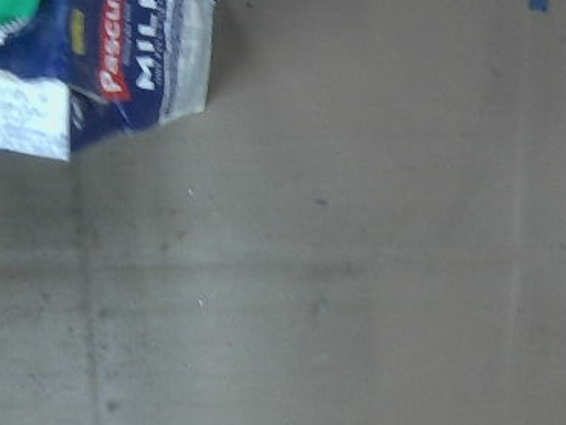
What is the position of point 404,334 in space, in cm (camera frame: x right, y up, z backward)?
(7.1, -7.1, -40.9)

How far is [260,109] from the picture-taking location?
38.4 cm

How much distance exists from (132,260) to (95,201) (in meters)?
0.04

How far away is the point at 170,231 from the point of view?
15.74 inches

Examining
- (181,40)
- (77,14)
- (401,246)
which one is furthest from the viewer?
(401,246)

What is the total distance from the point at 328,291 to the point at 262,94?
0.12 m

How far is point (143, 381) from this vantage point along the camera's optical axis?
420mm

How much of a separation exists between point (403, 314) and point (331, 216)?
7.2 centimetres

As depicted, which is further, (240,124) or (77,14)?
(240,124)

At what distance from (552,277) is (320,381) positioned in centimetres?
14.8

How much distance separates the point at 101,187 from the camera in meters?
0.40

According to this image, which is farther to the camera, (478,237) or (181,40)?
(478,237)

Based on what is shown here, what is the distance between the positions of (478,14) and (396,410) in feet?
0.76

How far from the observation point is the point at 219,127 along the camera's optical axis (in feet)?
1.27

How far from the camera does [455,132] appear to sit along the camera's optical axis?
38.3cm

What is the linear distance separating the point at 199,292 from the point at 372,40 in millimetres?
169

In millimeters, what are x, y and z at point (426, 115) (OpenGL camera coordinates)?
(77, 52, -382)

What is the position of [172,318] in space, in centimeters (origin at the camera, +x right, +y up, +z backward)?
(-6.4, -6.1, -41.1)

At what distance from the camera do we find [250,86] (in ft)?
1.25

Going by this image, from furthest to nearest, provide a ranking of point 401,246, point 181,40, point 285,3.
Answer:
1. point 401,246
2. point 285,3
3. point 181,40

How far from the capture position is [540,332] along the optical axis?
0.41 metres

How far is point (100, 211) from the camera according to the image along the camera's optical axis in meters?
0.40
